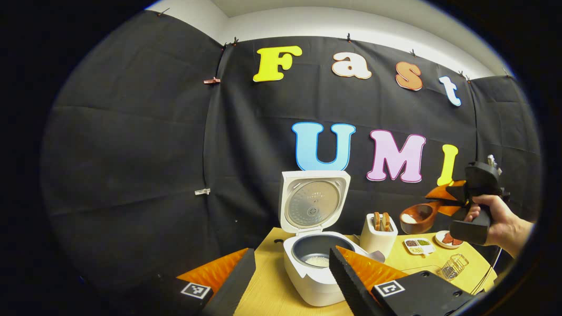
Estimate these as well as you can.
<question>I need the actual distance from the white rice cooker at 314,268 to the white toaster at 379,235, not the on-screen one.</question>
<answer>about 31.6 cm</answer>
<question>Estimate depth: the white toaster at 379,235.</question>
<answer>about 50.0 cm</answer>
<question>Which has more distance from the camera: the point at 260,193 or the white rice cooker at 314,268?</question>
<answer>the point at 260,193</answer>
